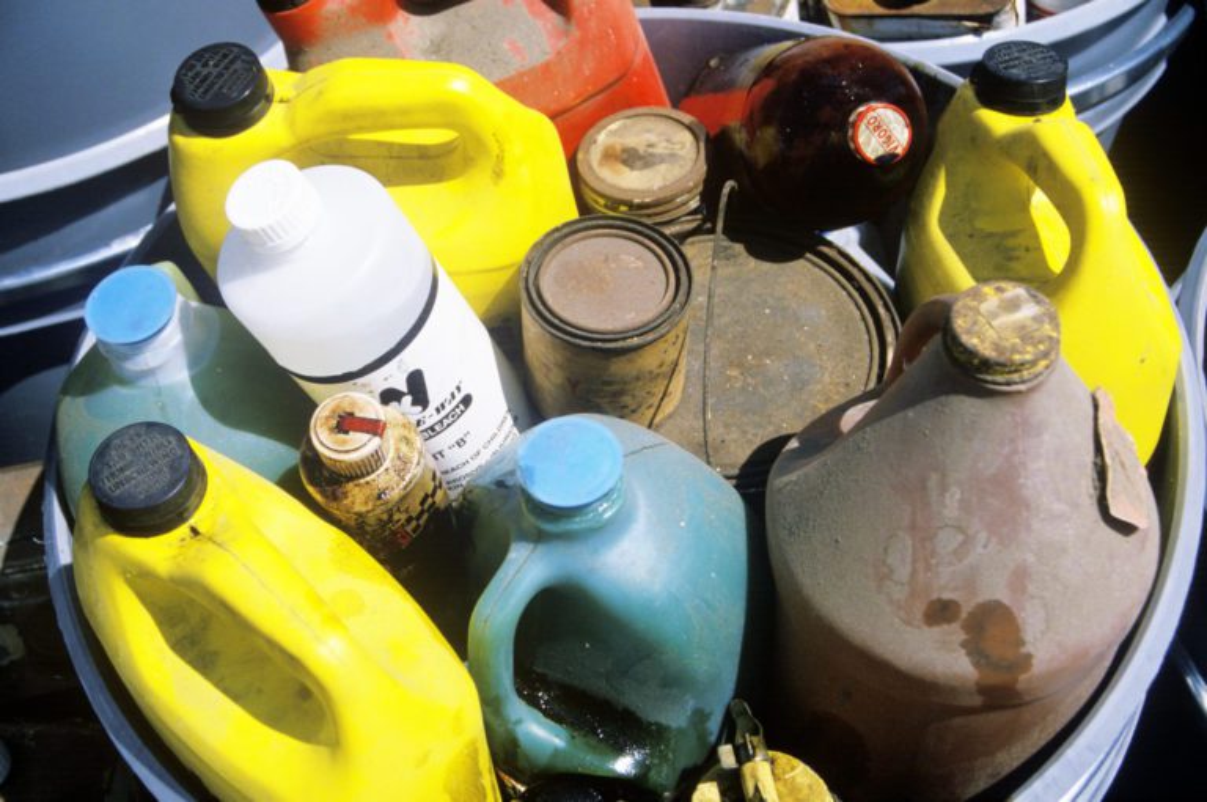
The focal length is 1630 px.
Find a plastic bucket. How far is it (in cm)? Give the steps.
Position in the image: (1034, 780)
Endpoints: (44, 505), (1199, 505)
Span in the image = 1199 - 44 = 1155 px
Actual span ≈ 65.5 cm
Distance from the camera = focal length × actual span / span in the image = 1630 × 65.5 / 1155 = 92.4 cm
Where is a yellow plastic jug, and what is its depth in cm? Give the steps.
Position in the image: (1042, 230)
Endpoints: (957, 91), (1159, 437)
Span in the image = √((1159 - 957)² + (437 - 91)²) = 401 px
Actual span ≈ 23.8 cm
Distance from the camera = focal length × actual span / span in the image = 1630 × 23.8 / 401 = 96.7 cm
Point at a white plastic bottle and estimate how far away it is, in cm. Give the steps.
Position in the image: (363, 307)
Endpoints: (238, 181), (502, 445)
Span in the image = √((502 - 238)² + (445 - 181)²) = 373 px
Actual span ≈ 20.3 cm
Distance from the camera = focal length × actual span / span in the image = 1630 × 20.3 / 373 = 88.7 cm
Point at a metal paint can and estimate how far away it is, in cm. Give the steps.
Position in the image: (775, 343)
Endpoints: (712, 466), (825, 239)
Span in the image = √((825 - 712)² + (466 - 239)²) = 254 px
Actual span ≈ 16.4 cm
Distance from the camera = focal length × actual span / span in the image = 1630 × 16.4 / 254 = 105.2 cm
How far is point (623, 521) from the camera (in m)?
0.82
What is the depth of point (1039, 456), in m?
0.76
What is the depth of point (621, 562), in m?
0.82
